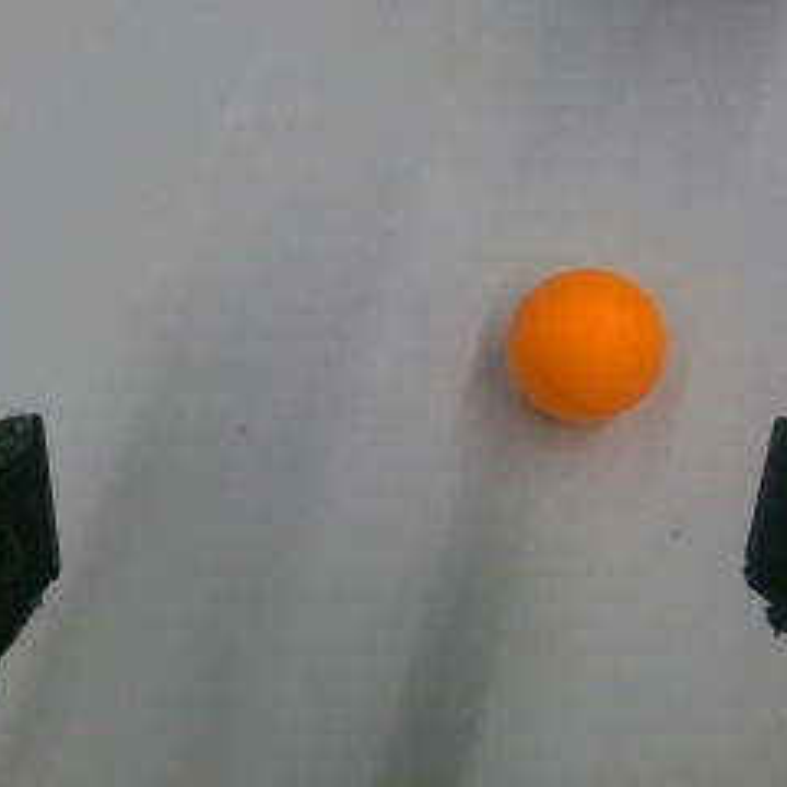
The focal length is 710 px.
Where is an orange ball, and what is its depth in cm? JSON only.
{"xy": [588, 345], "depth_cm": 17.3}
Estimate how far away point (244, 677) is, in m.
0.199
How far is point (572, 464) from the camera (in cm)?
20.0
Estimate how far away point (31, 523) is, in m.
0.077
